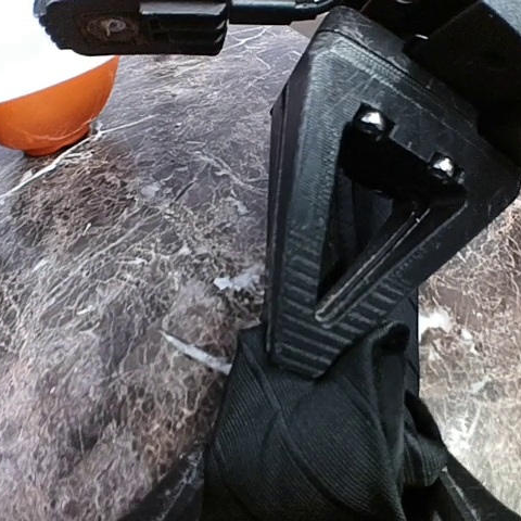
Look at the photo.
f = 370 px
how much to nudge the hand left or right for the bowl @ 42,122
Looks like 15.9 centimetres to the left.
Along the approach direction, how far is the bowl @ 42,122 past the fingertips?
12.6 centimetres in the pointing direction.
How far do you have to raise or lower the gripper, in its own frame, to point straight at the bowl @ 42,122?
Go 9.3 centimetres up.
